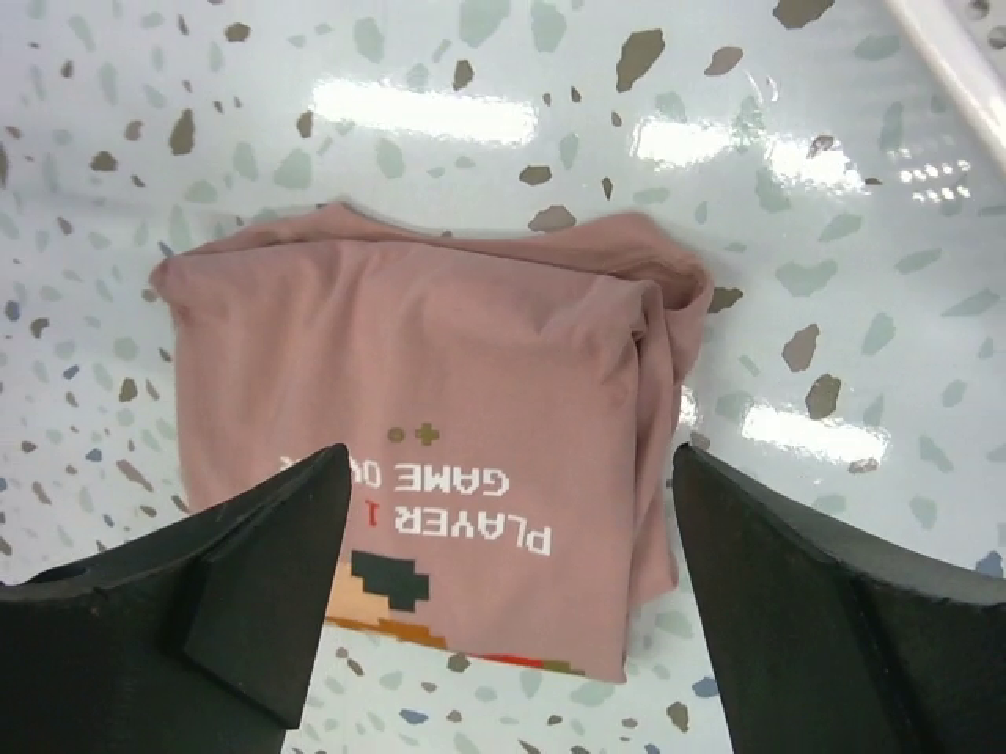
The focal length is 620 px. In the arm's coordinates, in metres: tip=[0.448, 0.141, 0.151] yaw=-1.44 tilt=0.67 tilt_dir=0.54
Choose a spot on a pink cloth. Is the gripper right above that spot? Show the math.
Pink cloth: at (494, 377)
Going straight down, the gripper lands at: (588, 368)
Error right in the image ≈ -0.041 m
Error up in the image ≈ -0.009 m
Image right, in the arm's axes = (cos(yaw), sin(yaw)) = (cos(-1.44), sin(-1.44)) = (0.130, -0.991)
Image up, in the arm's axes = (-sin(yaw), cos(yaw)) = (0.991, 0.130)
Move = error right * image right + error up * image up = -0.041 * (0.130, -0.991) + (-0.009) * (0.991, 0.130) = (-0.014, 0.039) m
Goal = tip + move = (0.448, 0.141) + (-0.014, 0.039) = (0.434, 0.180) m
Length of the move = sqrt((-0.014)^2 + 0.039^2) = 0.041 m
Lined up (within 0.02 m)? 0.041 >= 0.02, so no
